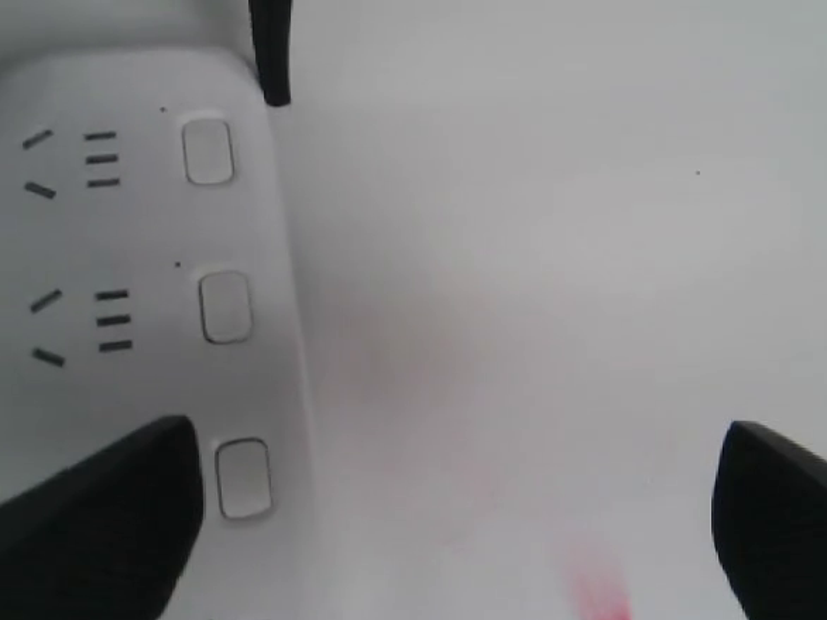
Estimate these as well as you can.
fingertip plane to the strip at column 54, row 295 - 0.057 m.
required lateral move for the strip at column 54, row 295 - Left.
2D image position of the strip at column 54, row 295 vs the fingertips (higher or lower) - Higher.
